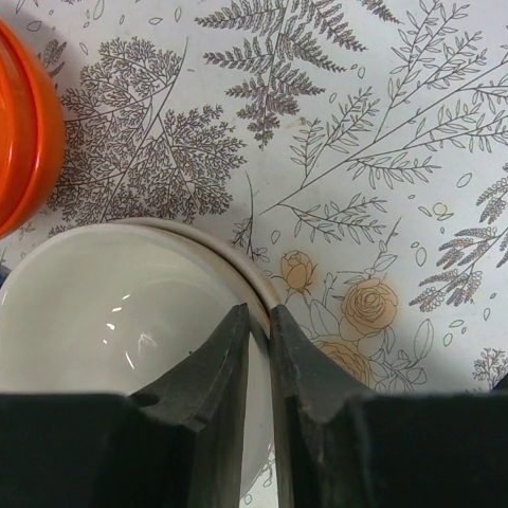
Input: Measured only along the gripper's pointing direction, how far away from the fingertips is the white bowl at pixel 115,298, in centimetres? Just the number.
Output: 3.0
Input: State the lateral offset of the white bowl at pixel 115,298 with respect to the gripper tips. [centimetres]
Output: left 6.1
